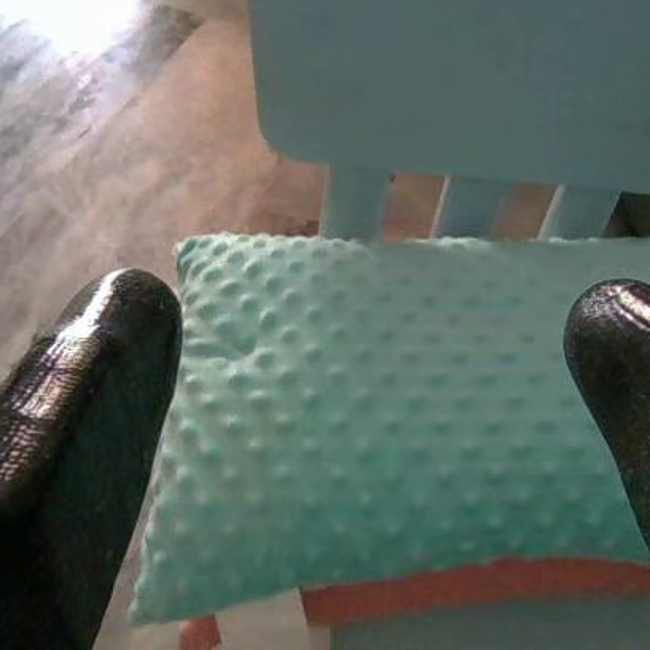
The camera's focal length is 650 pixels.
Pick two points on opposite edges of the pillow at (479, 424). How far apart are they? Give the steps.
True size ≈ 21.7 cm
Endpoints: (479, 242), (480, 563)
Size in the image = √((480 − 479)² + (563 − 242)²) = 321 px
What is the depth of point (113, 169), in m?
1.095
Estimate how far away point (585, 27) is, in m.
0.421
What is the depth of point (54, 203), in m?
1.036
